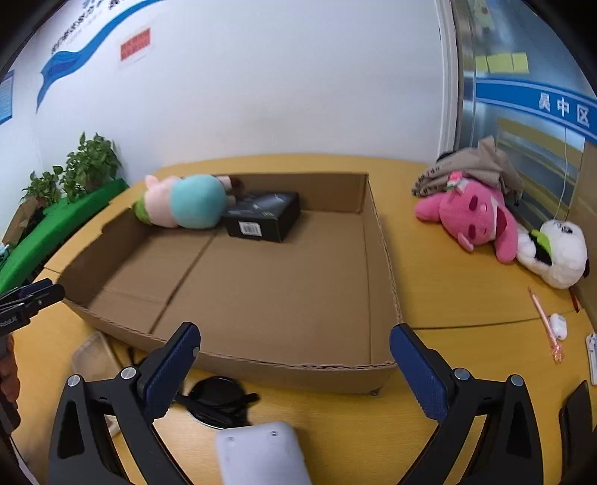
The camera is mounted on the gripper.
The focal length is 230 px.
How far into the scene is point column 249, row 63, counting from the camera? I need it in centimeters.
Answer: 63.2 centimeters
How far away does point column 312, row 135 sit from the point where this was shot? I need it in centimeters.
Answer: 79.6 centimeters
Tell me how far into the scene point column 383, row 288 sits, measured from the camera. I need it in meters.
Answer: 0.200 meters
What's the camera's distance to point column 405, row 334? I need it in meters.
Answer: 0.089 meters
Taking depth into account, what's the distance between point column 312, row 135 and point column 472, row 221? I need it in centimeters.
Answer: 68.8 centimeters
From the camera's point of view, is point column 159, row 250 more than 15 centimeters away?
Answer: yep
